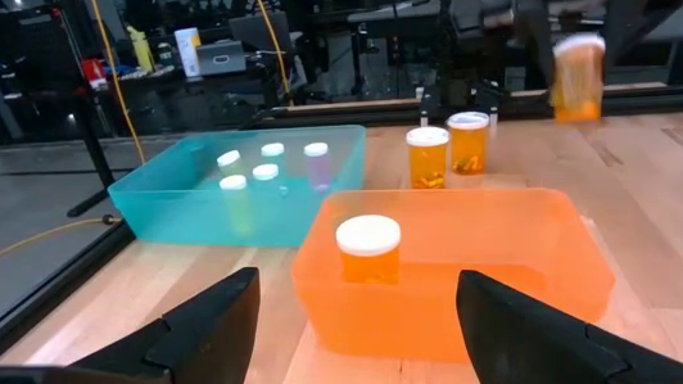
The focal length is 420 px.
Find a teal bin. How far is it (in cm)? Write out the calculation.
Location: (172, 202)
Edges: (111, 194), (361, 184)
Span in the image = √((361 - 111)² + (194 - 184)²) = 250 px
Real span ≈ 27.3 cm
Depth = focal length · real span / span in the image = 420 · 27.3 / 250 = 45.9 cm
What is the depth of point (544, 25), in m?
0.41
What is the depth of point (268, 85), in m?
2.16
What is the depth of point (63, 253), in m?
2.27
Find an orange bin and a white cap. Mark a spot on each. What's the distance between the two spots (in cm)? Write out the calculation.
Orange bin: pixel (506, 233), depth ≈ 33.9 cm
White cap: pixel (366, 233), depth ≈ 29.9 cm
Offset in the image plane ≈ 11.9 cm
Depth offset = 33.9 - 29.9 = 4.0 cm
Straight-line distance = √(offset in the image plane² + depth offset²) = √(11.9² + 4.0²) = 12.6 cm
